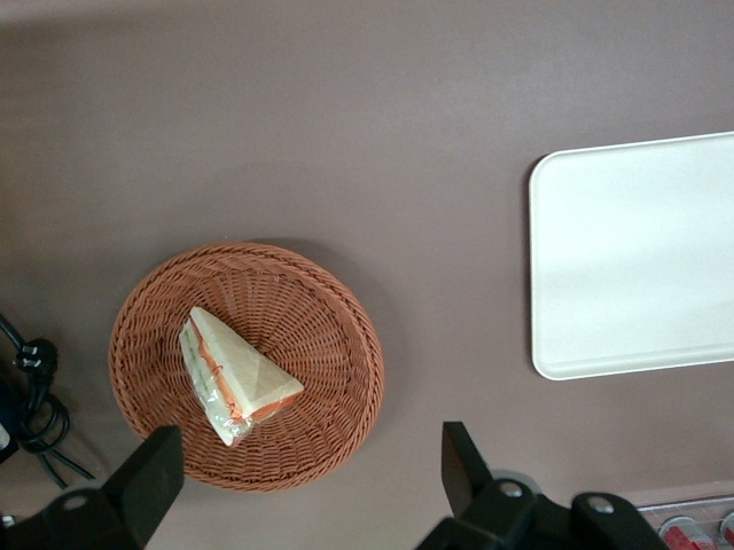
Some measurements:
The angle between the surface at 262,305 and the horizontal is 1 deg.
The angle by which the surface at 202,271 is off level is 59 deg.
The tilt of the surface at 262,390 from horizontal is 89 deg.
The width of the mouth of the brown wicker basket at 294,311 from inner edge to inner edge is 273 millimeters.
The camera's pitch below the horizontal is 76 deg.
